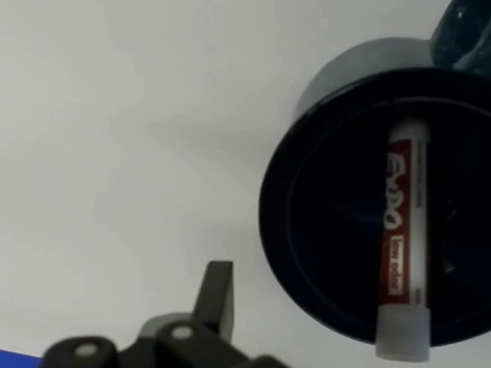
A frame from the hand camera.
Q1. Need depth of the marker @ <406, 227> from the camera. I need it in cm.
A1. approx. 18.8 cm

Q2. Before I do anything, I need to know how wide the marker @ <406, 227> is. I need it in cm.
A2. approx. 1.5 cm

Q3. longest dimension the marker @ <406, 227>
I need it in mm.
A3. approx. 89 mm

